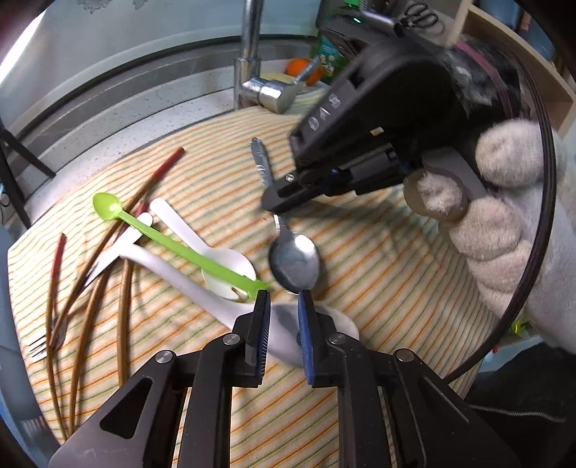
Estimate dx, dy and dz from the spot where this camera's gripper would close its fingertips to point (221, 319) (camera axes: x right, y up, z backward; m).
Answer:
(-0.040, -0.017, -0.001)

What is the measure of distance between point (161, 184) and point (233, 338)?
16.3cm

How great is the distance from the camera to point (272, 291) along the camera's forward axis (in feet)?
0.478

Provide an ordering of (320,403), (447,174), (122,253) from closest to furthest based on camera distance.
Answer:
1. (447,174)
2. (320,403)
3. (122,253)

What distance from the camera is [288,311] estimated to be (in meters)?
0.136

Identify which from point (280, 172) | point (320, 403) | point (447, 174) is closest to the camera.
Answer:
point (447, 174)

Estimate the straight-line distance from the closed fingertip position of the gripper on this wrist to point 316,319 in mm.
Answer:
39

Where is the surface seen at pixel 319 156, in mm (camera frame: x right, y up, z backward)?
(18, 42, -106)

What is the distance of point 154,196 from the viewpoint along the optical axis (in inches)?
6.77

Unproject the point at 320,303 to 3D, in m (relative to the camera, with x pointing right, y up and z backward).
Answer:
(0.025, -0.043, -0.144)

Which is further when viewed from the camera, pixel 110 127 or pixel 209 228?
pixel 110 127

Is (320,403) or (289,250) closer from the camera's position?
(320,403)

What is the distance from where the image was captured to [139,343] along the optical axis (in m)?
0.116

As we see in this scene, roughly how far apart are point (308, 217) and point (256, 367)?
0.128 m

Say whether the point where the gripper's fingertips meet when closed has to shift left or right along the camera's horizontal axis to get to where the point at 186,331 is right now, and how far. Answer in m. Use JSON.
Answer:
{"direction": "left", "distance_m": 0.064}

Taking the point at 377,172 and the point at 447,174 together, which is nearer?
the point at 447,174

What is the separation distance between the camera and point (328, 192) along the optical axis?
6.24 inches

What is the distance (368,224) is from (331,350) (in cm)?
12.9

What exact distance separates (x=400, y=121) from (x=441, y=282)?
15.4 cm

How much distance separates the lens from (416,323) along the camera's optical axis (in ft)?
0.460

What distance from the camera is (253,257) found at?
15.6 centimetres

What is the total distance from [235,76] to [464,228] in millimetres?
307

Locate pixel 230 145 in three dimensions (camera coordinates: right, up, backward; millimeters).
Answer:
(-56, 97, -212)

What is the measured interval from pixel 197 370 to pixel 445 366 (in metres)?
0.187

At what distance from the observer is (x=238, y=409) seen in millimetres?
105

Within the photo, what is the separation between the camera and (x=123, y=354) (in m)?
0.106

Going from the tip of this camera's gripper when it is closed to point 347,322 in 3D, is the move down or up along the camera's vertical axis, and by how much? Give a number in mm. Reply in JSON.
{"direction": "down", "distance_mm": 19}
